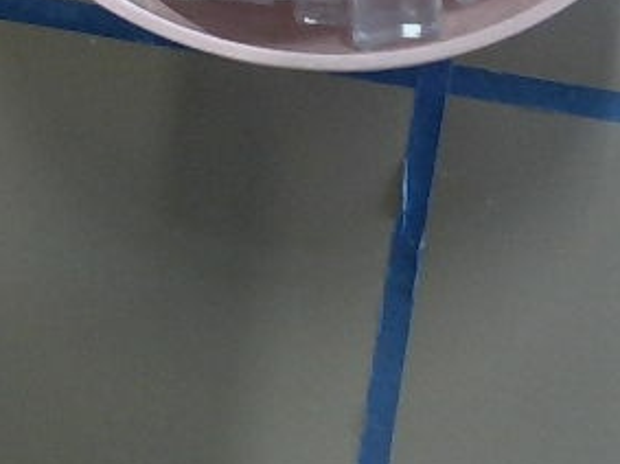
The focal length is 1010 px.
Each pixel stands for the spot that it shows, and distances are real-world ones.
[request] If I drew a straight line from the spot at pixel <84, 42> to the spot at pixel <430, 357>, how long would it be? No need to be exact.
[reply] 15 cm
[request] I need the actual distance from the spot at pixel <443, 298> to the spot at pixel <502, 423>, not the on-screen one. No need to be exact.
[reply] 4 cm
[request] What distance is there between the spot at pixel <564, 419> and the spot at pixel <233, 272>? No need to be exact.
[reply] 11 cm
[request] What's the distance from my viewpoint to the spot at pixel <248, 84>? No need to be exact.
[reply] 32 cm
